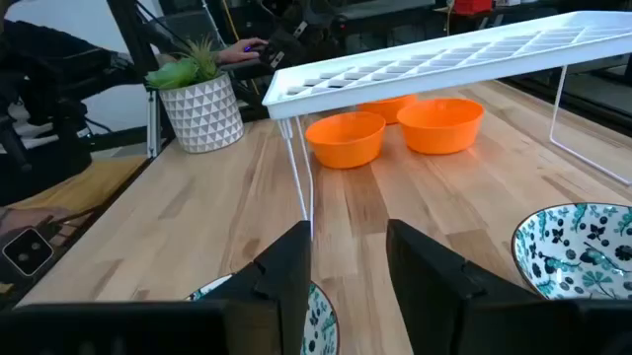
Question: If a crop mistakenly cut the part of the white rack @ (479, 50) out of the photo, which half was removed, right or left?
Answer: Right

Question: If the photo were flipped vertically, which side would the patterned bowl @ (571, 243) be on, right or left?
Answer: Right

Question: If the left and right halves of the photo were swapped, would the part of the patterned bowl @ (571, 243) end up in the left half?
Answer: Yes

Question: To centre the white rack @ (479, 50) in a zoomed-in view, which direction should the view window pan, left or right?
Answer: Right

